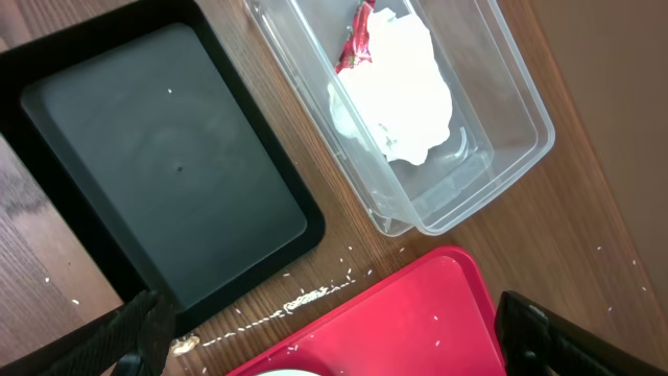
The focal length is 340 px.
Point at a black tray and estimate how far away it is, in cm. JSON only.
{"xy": [133, 166], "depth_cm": 32.0}
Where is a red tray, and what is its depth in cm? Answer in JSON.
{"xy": [411, 328], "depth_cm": 40.4}
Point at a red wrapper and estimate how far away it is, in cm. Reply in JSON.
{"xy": [356, 53], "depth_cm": 36.1}
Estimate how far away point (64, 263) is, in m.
0.30
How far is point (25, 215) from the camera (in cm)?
29.7
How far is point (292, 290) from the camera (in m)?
0.36
